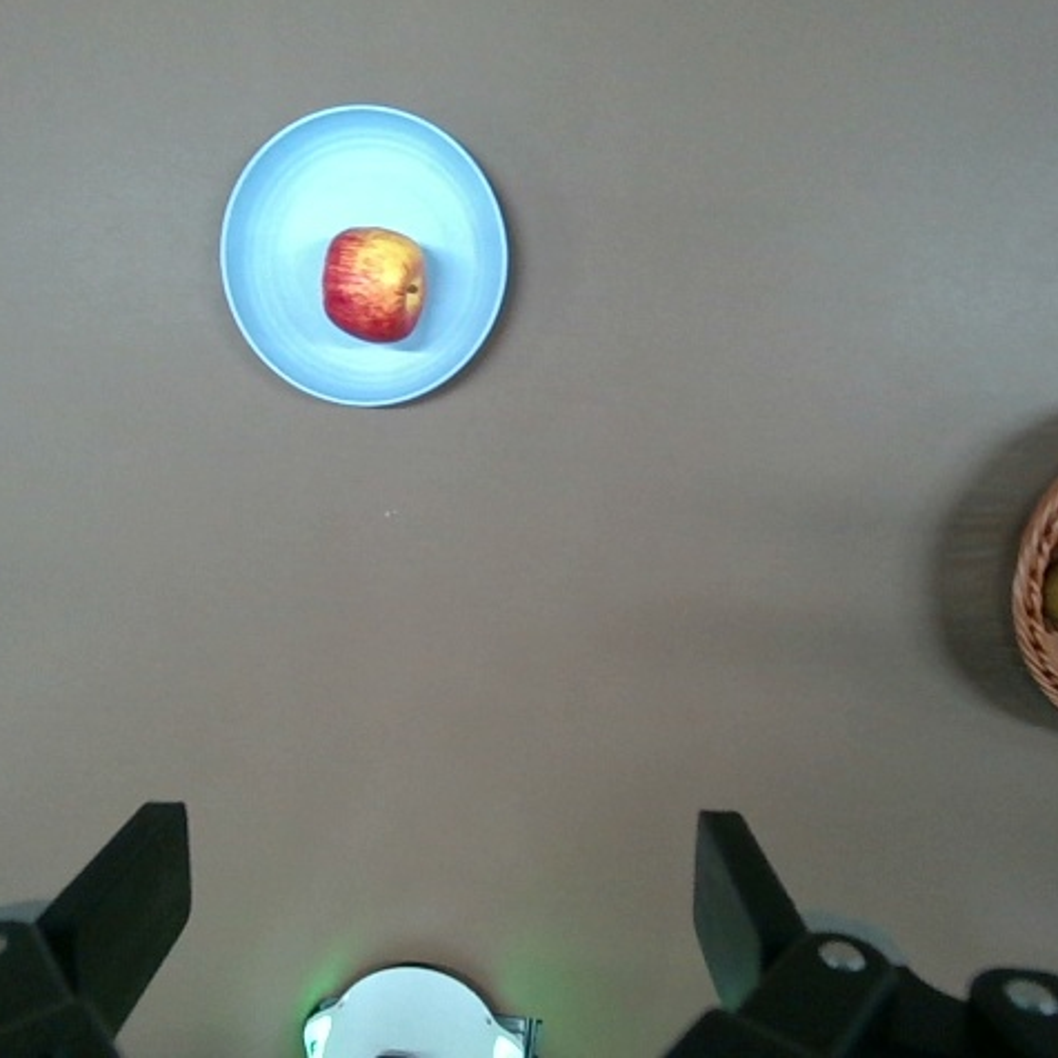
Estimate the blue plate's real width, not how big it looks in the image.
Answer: Best guess: 0.198 m.
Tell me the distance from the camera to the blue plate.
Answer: 0.595 m from the camera.
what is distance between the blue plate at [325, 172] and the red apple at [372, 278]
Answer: ~0.111 m
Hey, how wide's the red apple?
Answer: roughly 0.064 m
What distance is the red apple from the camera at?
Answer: That's 0.544 m.
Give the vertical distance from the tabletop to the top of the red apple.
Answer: Its top is 0.072 m up.
